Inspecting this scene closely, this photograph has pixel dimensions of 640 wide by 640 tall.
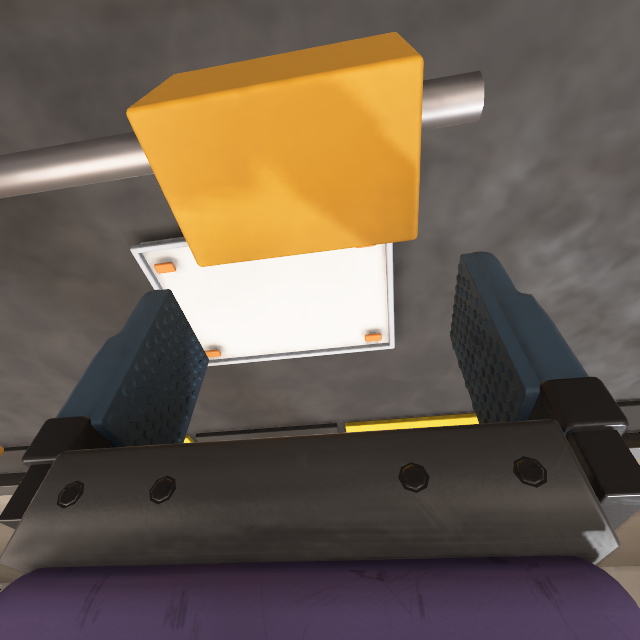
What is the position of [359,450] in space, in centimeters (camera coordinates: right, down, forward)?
(0.7, 2.3, 6.4)

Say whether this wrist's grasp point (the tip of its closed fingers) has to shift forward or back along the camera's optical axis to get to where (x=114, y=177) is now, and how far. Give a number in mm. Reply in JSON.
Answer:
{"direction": "forward", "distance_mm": 47}

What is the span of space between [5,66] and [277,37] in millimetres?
178

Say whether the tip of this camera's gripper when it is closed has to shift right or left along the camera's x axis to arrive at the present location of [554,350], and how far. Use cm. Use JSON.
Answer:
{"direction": "right", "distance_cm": 5.2}

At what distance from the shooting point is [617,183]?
0.288 meters

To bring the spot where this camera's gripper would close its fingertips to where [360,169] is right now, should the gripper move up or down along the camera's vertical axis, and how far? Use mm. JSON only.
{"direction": "up", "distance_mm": 48}

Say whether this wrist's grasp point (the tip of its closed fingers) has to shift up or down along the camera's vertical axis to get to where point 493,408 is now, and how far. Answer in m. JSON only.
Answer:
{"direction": "down", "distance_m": 0.026}

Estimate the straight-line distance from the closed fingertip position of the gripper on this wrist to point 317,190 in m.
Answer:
0.043

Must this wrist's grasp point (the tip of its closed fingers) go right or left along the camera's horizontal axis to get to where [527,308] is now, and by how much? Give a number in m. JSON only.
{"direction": "right", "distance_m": 0.052}

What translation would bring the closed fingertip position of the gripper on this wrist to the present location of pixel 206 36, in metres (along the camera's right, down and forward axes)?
(-0.069, -0.173, 0.094)

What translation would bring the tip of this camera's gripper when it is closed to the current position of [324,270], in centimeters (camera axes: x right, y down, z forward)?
(0.5, -4.3, 20.6)

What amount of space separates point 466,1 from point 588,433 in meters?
0.256

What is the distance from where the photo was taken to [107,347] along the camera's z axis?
0.346 feet

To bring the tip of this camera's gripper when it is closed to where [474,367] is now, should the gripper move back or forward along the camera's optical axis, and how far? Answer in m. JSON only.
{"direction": "back", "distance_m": 0.021}

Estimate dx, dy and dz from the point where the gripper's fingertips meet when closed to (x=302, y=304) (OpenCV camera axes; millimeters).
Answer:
(-17, -13, 235)

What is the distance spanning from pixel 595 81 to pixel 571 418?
281 mm

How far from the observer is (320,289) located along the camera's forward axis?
35.3 centimetres

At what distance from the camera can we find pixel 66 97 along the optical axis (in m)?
0.249

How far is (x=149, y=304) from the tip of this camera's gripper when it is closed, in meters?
0.056

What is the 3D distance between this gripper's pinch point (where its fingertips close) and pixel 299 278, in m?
0.216
